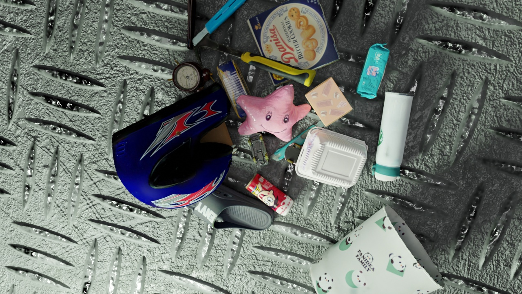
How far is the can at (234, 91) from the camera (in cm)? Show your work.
Opposite edges: (221, 64), (245, 116)
Physical size across the view ~ 15.0 cm
Apparent size = sqrt((245 - 221)**2 + (116 - 64)**2) = 57 px
Focal length ~ 370 px
Depth = focal length * physical size / apparent size = 370 * 15.0 / 57 = 97.4 cm
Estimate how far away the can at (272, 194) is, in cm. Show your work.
Opposite edges: (250, 180), (290, 210)
Physical size across the view ~ 13.6 cm
Apparent size = sqrt((290 - 250)**2 + (210 - 180)**2) = 50 px
Depth = focal length * physical size / apparent size = 370 * 13.6 / 50 = 100.6 cm
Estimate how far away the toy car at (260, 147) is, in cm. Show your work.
Opposite edges: (253, 133), (263, 165)
Physical size across the view ~ 9.1 cm
Apparent size = sqrt((263 - 253)**2 + (165 - 133)**2) = 34 px
Depth = focal length * physical size / apparent size = 370 * 9.1 / 34 = 99.0 cm
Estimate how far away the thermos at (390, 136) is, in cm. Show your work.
Opposite edges: (399, 93), (384, 181)
Physical size across the view ~ 22.6 cm
Apparent size = sqrt((399 - 384)**2 + (181 - 93)**2) = 89 px
Depth = focal length * physical size / apparent size = 370 * 22.6 / 89 = 94.0 cm
